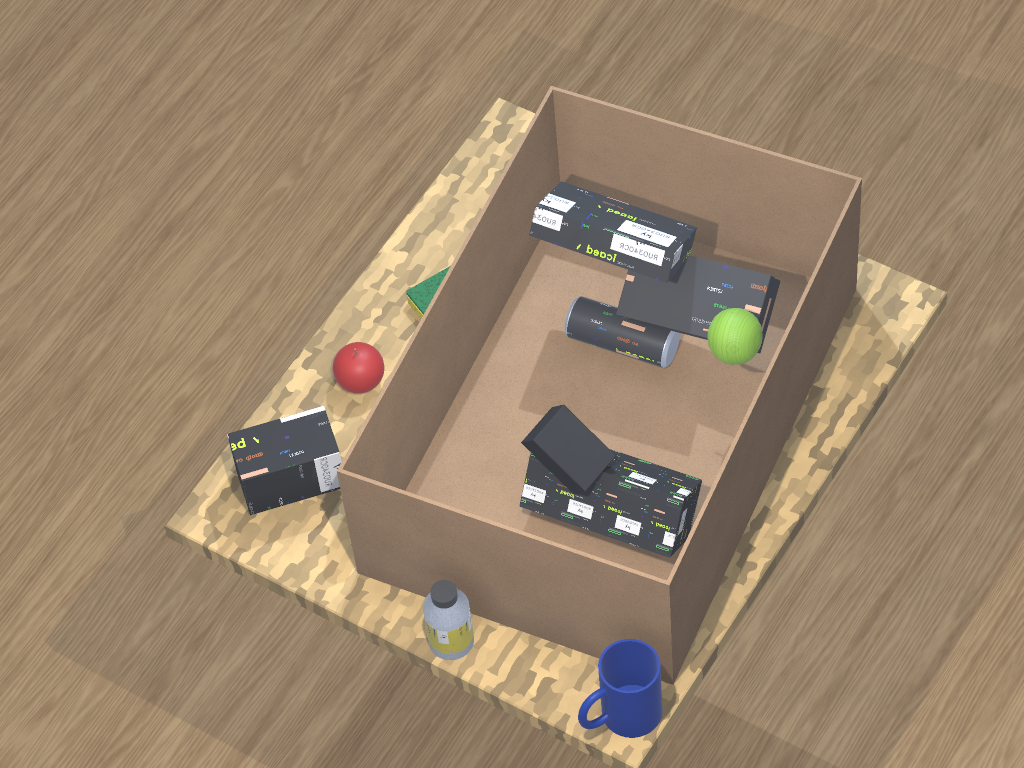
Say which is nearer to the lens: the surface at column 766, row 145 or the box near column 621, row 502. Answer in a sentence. That would be the box near column 621, row 502.
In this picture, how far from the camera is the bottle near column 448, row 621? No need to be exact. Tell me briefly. About 11 feet from the camera.
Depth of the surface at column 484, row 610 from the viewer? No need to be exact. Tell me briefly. Estimated at 11 feet.
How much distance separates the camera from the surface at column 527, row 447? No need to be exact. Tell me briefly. Around 11 feet.
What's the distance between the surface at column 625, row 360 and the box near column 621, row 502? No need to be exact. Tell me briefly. About 1 foot apart.
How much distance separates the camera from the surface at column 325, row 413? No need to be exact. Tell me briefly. Depth: 12 feet.
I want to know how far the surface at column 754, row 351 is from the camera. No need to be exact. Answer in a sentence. It's roughly 12 feet from the lens.
